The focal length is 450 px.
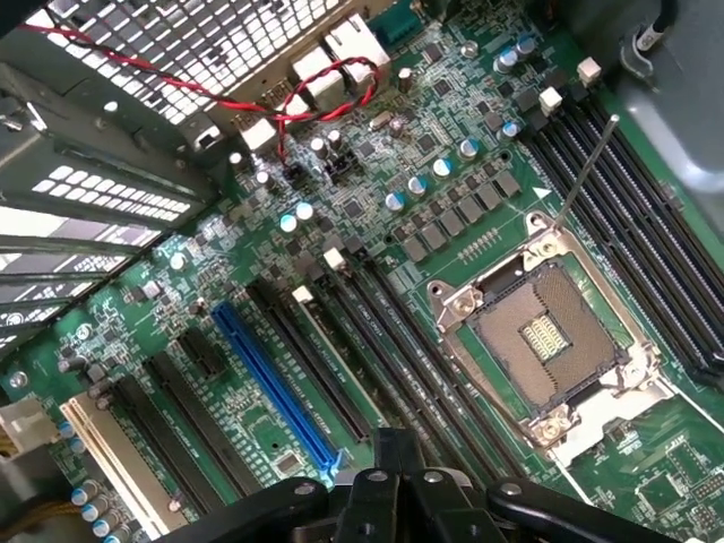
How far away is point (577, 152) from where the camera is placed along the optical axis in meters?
0.201

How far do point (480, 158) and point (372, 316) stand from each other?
3.51 inches

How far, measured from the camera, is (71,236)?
0.533ft

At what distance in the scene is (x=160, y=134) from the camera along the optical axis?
0.567ft

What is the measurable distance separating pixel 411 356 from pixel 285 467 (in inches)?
3.24

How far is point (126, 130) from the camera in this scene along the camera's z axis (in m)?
0.152

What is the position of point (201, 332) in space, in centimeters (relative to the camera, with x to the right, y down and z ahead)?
(-7.8, 2.7, 21.7)

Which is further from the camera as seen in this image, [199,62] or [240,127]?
[240,127]

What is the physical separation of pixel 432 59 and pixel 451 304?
115mm

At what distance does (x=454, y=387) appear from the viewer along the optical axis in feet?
0.677

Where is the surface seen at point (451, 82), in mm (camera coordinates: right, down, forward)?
(43, -92, 208)

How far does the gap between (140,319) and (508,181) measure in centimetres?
18.7

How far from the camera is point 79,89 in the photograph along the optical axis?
0.419 ft

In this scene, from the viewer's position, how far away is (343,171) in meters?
0.203

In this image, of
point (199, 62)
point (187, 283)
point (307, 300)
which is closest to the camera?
point (199, 62)

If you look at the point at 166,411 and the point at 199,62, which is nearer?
the point at 199,62

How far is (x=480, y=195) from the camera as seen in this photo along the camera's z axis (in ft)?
0.662

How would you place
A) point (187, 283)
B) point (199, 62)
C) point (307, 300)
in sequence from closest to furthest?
point (199, 62) < point (307, 300) < point (187, 283)

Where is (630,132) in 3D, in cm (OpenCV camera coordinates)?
(12.6, -6.7, 20.5)

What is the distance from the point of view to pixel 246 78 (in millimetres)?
176

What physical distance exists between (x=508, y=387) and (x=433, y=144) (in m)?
0.120

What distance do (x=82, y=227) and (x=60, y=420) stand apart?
0.385 ft
